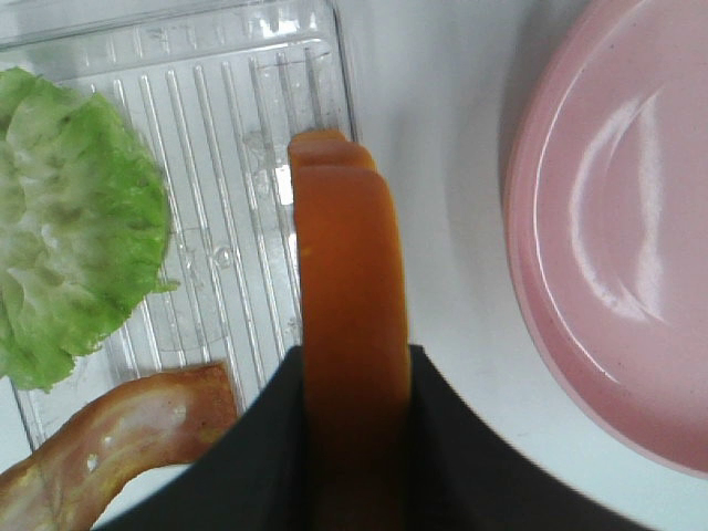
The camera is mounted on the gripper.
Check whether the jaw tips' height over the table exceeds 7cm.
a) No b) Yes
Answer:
b) Yes
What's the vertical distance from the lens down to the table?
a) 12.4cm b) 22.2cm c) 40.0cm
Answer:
b) 22.2cm
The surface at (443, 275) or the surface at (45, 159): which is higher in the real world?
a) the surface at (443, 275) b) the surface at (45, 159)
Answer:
b) the surface at (45, 159)
